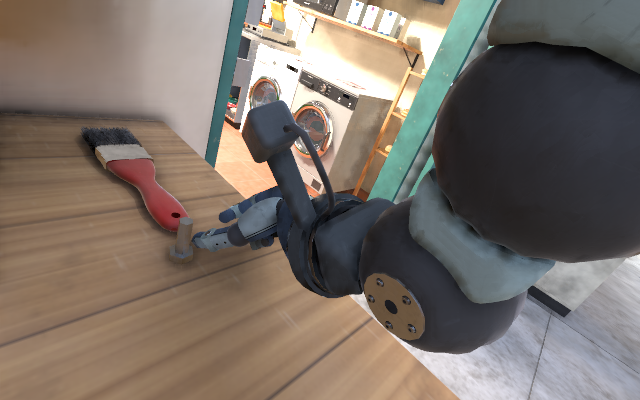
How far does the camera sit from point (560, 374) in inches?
66.47

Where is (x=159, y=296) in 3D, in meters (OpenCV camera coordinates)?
(-0.124, 0.075, 0.243)

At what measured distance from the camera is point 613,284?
305.5cm

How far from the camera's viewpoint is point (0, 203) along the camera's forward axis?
0.269 m

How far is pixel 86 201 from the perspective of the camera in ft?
1.004

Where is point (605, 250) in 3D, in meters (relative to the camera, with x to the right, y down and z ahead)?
(0.067, 0.012, 0.074)

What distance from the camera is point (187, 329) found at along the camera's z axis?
22.8 cm

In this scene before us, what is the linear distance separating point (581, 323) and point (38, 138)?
9.878ft

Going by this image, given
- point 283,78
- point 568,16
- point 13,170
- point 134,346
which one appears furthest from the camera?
point 283,78

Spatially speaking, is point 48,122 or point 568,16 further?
point 48,122

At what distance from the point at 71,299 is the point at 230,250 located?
129 mm

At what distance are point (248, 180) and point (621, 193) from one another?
240.7 centimetres

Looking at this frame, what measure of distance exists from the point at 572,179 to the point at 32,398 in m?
0.253

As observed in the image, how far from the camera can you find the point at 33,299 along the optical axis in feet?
0.689

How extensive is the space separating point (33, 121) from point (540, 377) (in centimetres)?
218.2

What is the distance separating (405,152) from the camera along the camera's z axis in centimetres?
144.4

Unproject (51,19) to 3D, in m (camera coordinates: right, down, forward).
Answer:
(-0.324, -0.218, 0.378)

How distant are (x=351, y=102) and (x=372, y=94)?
293 mm

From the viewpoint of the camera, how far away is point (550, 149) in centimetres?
6.7

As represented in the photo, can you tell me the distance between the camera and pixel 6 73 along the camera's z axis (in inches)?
14.83

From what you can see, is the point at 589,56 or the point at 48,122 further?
the point at 48,122

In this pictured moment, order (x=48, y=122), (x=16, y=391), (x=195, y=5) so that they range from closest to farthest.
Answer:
1. (x=16, y=391)
2. (x=48, y=122)
3. (x=195, y=5)
